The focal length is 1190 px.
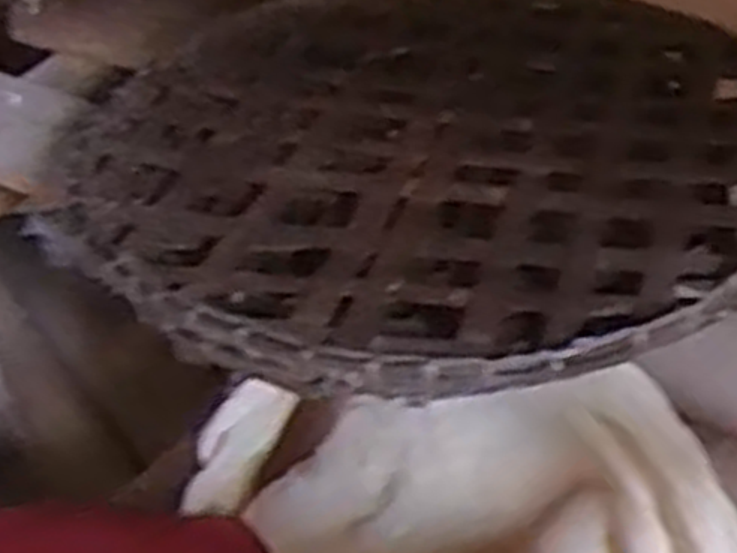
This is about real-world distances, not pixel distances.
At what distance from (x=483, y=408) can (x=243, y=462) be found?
0.202m

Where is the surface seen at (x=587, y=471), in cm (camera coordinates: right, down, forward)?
(10.3, 9.2, 55.5)

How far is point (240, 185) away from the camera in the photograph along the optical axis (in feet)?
2.239

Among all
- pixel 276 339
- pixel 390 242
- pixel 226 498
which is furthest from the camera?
pixel 226 498

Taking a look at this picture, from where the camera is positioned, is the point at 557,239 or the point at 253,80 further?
the point at 253,80

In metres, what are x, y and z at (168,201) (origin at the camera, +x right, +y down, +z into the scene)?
(-0.107, -0.041, 0.667)

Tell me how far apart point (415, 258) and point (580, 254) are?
8.2 centimetres

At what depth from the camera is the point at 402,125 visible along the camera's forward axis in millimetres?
699

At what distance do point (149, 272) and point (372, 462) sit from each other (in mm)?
141

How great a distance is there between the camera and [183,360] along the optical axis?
124.5 cm

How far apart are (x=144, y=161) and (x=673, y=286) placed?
0.312 metres

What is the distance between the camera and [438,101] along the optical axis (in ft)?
2.366

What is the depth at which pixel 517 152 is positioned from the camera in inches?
26.61

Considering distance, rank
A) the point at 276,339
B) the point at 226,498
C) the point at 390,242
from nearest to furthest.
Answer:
the point at 276,339, the point at 390,242, the point at 226,498

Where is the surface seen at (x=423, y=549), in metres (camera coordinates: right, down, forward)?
(0.026, 0.126, 0.553)

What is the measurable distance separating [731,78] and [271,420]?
34.8 centimetres

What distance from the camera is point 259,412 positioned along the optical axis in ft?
2.223

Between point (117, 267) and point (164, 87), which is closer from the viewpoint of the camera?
point (117, 267)

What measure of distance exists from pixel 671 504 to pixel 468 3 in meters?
0.421

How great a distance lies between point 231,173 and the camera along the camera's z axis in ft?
2.263

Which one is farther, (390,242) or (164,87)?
(164,87)

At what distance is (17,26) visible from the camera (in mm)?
1037

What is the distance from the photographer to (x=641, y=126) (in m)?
0.682
